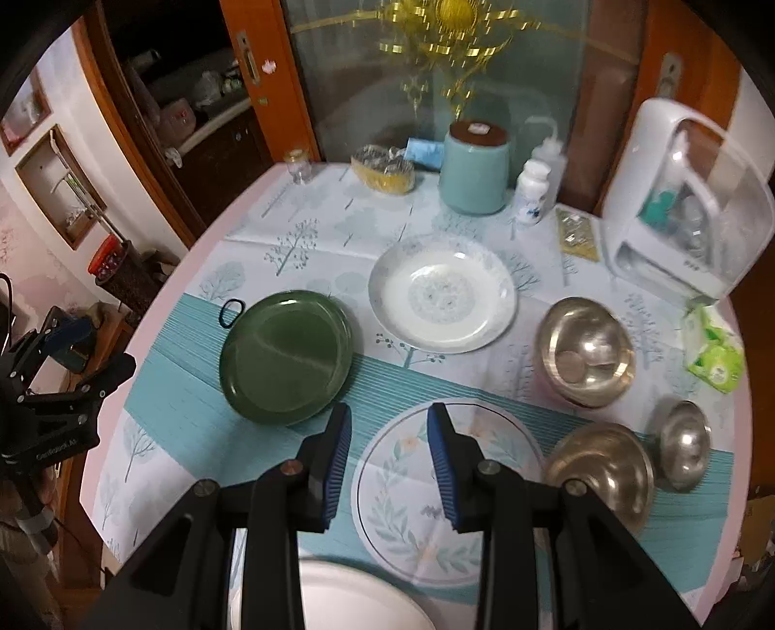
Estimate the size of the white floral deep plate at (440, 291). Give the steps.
Real span ~ 17.6 cm
Edge pixels: (370, 301), (513, 286)
Span in pixels = sqrt((513 - 370)**2 + (301 - 286)**2) = 144 px
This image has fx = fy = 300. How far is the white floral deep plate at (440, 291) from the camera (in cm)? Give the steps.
Distance from the camera = focal length * real span / span in pixels = 300 * 17.6 / 144 = 36.7 cm
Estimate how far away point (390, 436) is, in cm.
29.1
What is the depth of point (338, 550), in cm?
23.6
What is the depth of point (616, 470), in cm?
21.7
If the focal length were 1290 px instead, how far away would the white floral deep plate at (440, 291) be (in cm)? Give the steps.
Distance from the camera = focal length * real span / span in pixels = 1290 * 17.6 / 144 = 157.7 cm
